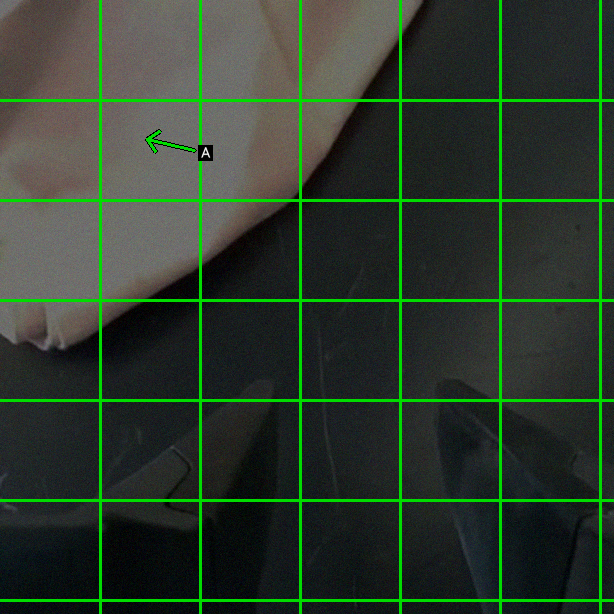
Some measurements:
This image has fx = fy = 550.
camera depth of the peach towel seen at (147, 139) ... 0.195 m.
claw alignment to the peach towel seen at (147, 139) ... 0.069 m to the left, then 0.046 m up.
